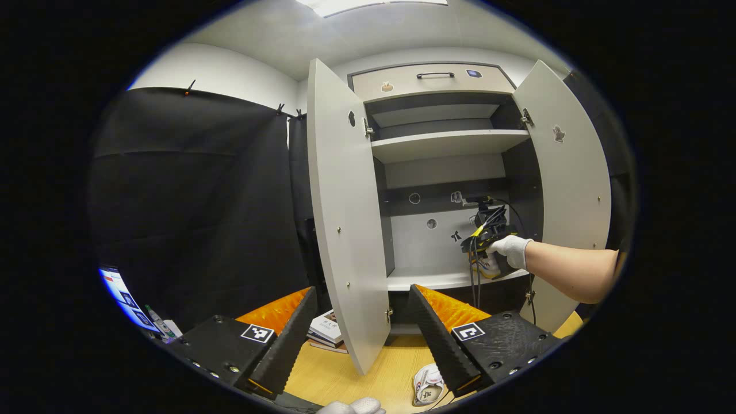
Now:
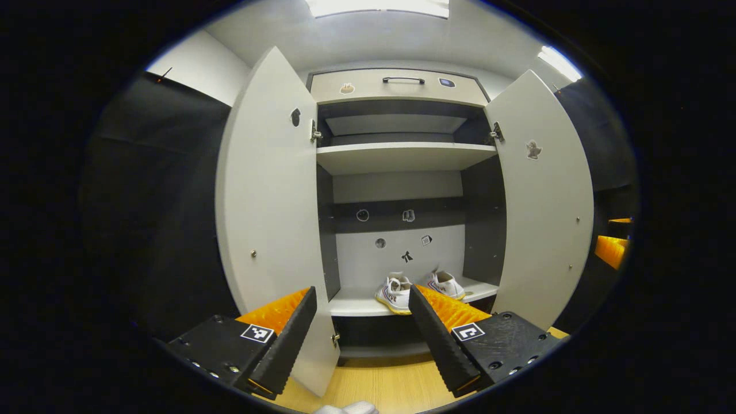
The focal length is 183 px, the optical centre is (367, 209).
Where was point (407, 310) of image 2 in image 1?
hidden
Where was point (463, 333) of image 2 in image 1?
on the gripper
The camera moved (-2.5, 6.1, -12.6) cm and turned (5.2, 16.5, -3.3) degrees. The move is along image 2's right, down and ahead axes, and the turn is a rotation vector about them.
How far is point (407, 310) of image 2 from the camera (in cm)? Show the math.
Match in image 1: hidden, so can't triangulate
Depth by eye ≈ 33.6 cm
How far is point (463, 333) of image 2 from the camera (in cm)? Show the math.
Match in image 1: it moves with the camera, so can't triangulate
Depth by eye ≈ 6.0 cm
